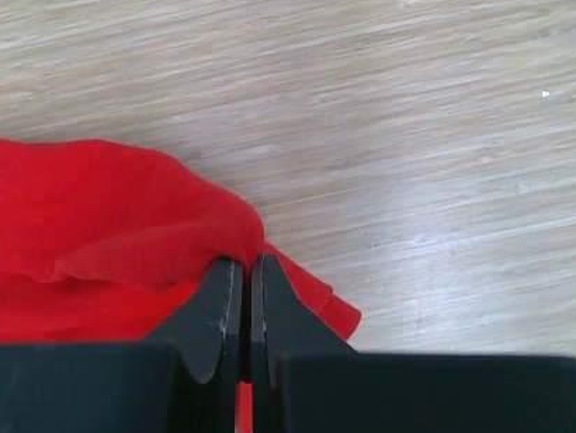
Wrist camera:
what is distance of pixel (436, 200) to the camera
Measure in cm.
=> 31.7 cm
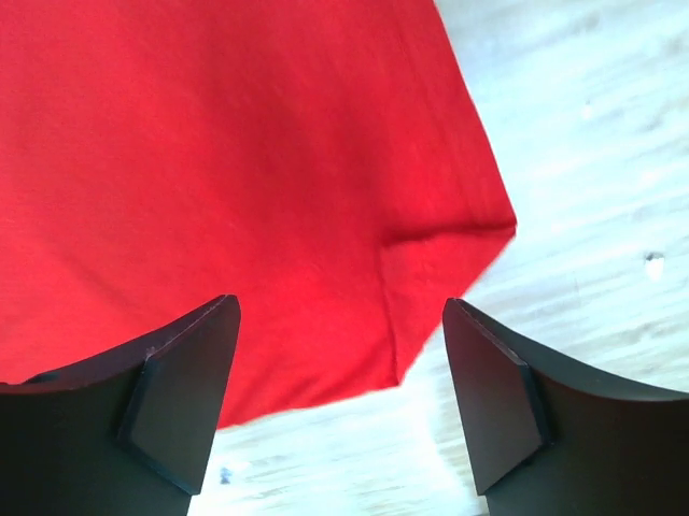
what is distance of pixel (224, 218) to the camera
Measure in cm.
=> 21.3 cm
